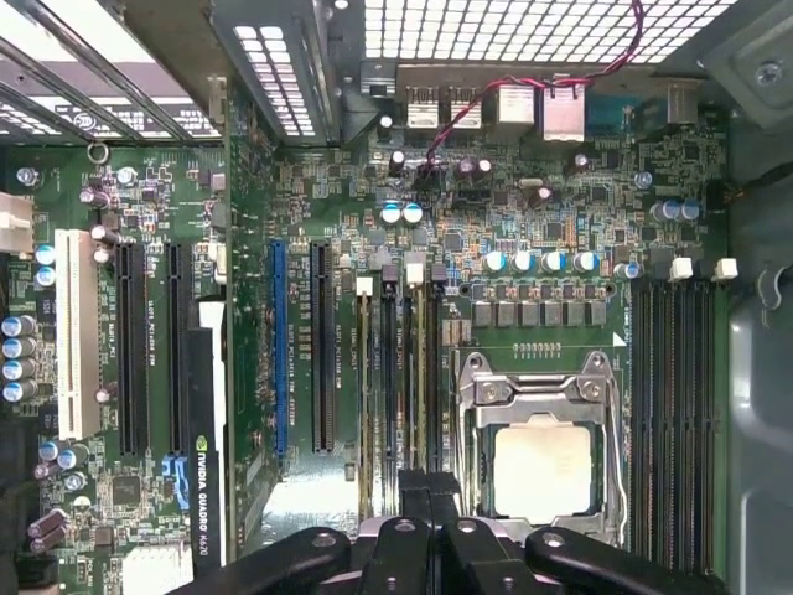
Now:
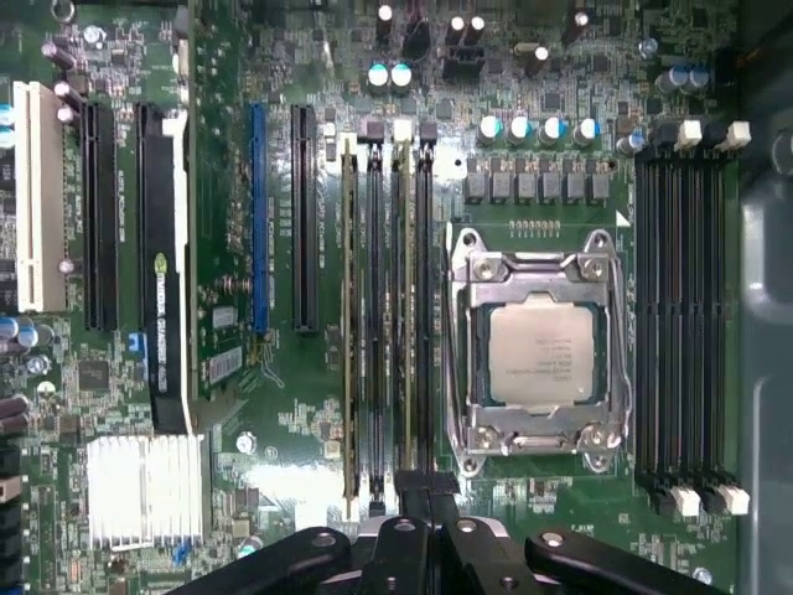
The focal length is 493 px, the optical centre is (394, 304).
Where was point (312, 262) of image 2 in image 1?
[330, 386]
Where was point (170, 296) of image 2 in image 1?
[210, 473]
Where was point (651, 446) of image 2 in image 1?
[645, 552]
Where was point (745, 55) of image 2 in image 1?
[732, 187]
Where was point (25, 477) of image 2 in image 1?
[62, 585]
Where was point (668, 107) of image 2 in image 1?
[662, 234]
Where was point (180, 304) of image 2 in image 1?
[219, 478]
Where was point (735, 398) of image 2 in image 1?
[724, 506]
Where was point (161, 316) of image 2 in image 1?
[203, 490]
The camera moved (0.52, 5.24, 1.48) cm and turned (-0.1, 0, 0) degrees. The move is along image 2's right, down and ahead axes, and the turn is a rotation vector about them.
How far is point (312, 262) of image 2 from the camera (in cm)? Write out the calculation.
Same point in image 1: (330, 386)
Lens distortion: small
Corrected for the turn = (330, 386) rotated by (0.1, 0, 0) degrees = (330, 385)
Disparity in y = 385 - 262 = 123 px
Pixels from centre = 385 - 304 = 81 px
Depth = (focal length * move down - pixels from centre * move ahead) / disparity = (493 * 5.24 - 81 * 1.48) / 123 = (2583.32 - 119.88) / 123 = 2463.44 / 123 = 20.0 cm
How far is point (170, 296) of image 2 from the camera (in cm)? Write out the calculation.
Same point in image 1: (210, 473)
Lens distortion: small
Corrected for the turn = (210, 473) rotated by (0.1, 0, 0) degrees = (210, 472)
Disparity in y = 472 - 296 = 176 px
Pixels from centre = 472 - 304 = 168 px
Depth = (focal length * move down - pixels from centre * move ahead) / disparity = (493 * 5.24 - 168 * 1.48) / 176 = (2583.32 - 248.64) / 176 = 2334.68 / 176 = 13.3 cm
